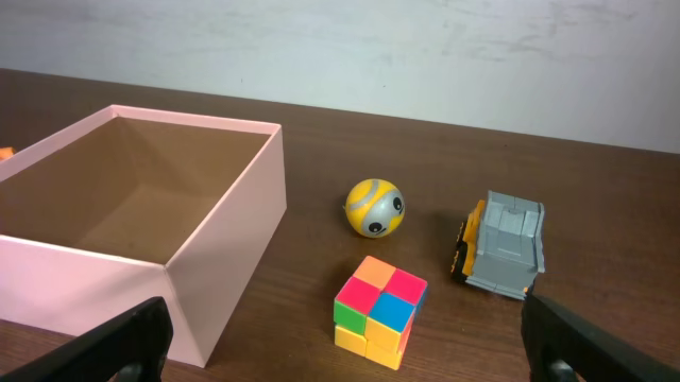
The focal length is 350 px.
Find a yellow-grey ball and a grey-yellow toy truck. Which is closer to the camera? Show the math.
Yellow-grey ball: at (374, 207), depth ~ 32.1 cm
Grey-yellow toy truck: at (502, 244), depth ~ 26.5 cm
Depths: 26.5 < 32.1
Answer: grey-yellow toy truck
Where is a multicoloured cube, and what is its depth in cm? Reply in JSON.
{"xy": [381, 311], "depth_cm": 22.7}
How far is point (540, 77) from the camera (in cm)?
52.2
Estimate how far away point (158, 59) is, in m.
0.65
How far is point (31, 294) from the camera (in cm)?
22.5
